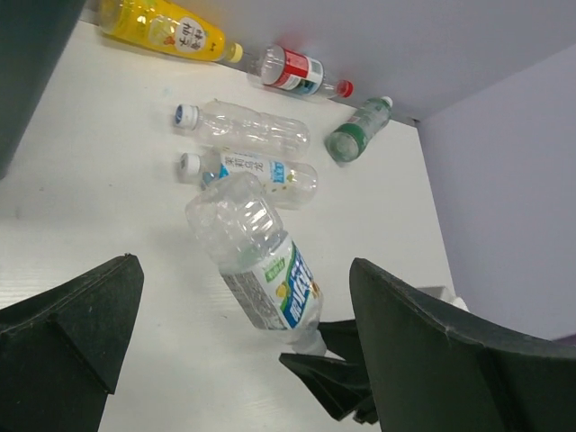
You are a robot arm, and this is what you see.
- camera to the surface at 44,110 distance pls
[cm] No need to be exact.
- 43 centimetres
- What's the camera's distance to the surface at 261,236 (cm)? No need to be exact.
- 32 centimetres
- how far is it the surface at 130,20 to the surface at 452,130
[cm] No need to be exact.
- 76 centimetres
- Does the camera see the surface at 452,130 at a greater distance than the surface at 130,20? Reply YES or NO.
- YES
- Work out how far the surface at 466,244 is from the camera's viewpoint. [cm] No need to be exact.
- 91 centimetres
- Any idea how far the surface at 4,181 is from the surface at 261,236 (cm)? No need to be exact.
- 29 centimetres
